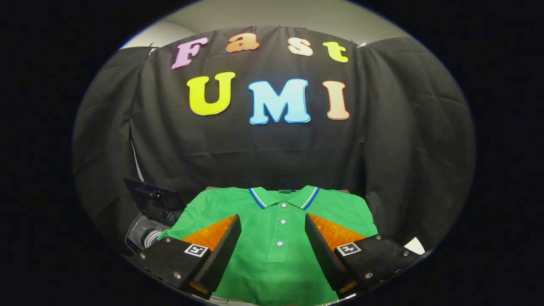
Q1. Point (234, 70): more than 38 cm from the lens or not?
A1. Yes.

